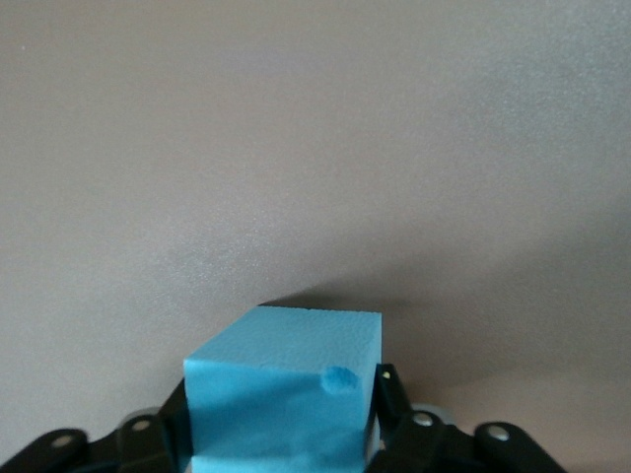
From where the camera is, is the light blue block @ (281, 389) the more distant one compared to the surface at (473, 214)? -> No.
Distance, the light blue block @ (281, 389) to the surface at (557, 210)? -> 119 mm.
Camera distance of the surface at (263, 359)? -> 117 mm.
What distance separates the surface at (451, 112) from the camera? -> 147 mm.
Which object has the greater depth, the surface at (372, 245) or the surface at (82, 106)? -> The surface at (82, 106).
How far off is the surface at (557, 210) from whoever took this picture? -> 142 mm.
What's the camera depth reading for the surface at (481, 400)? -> 158 mm.
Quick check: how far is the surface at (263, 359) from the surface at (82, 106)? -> 159 mm.
